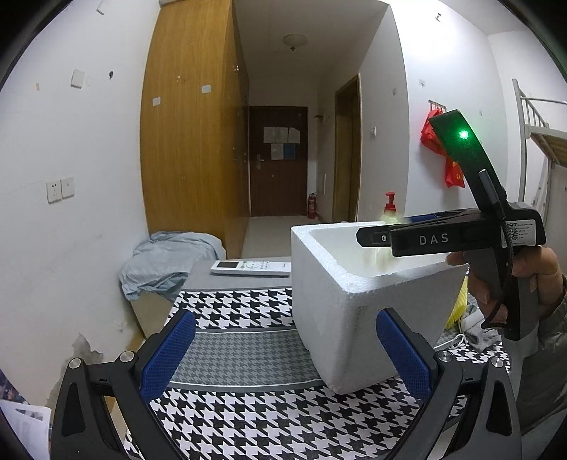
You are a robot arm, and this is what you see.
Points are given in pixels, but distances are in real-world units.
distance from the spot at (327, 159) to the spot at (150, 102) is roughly 261.6cm
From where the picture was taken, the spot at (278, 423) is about 18.4cm away.
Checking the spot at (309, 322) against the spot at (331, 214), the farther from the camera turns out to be the spot at (331, 214).
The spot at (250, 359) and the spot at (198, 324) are 12.1cm apart.
